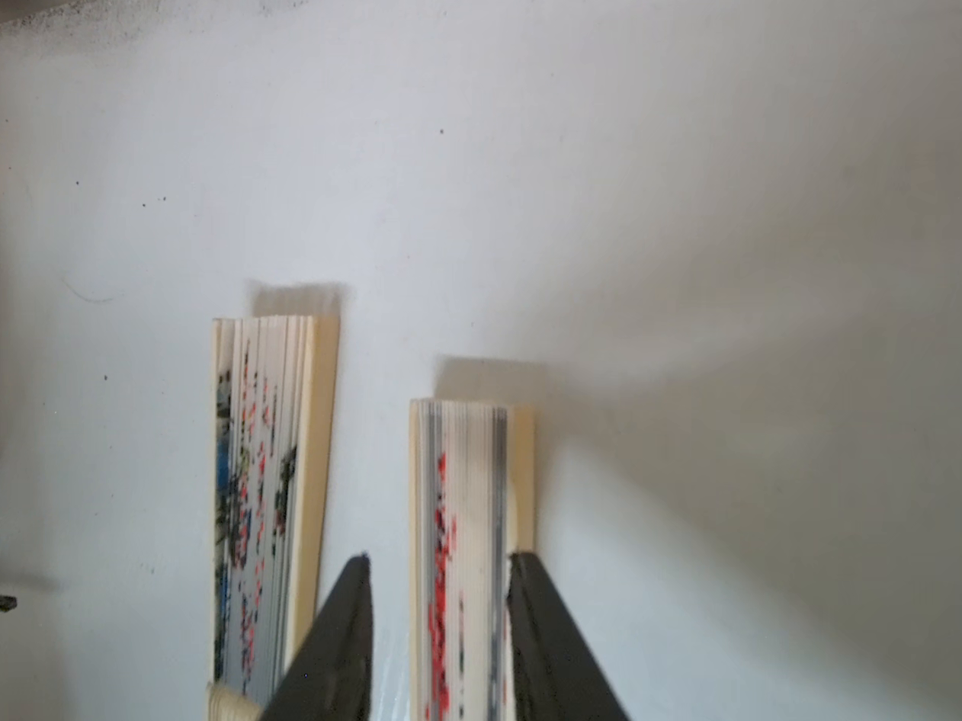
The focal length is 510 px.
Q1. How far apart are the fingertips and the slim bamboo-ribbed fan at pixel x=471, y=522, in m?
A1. around 0.033 m

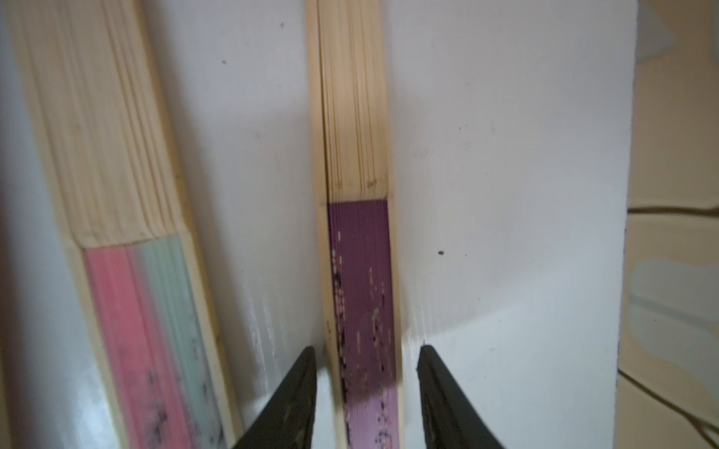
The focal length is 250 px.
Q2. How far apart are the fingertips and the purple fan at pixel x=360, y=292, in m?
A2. around 0.028 m

